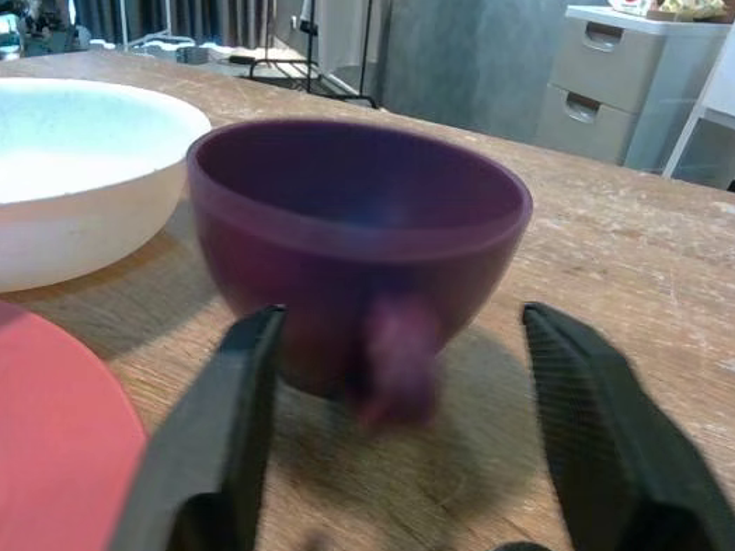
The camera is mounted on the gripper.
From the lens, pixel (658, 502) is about seven centimetres away.
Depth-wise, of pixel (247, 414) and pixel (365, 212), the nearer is pixel (247, 414).
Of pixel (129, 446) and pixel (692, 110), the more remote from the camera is pixel (692, 110).
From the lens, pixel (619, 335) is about twenty-three centimetres away.
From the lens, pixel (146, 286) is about twenty-two centimetres away.
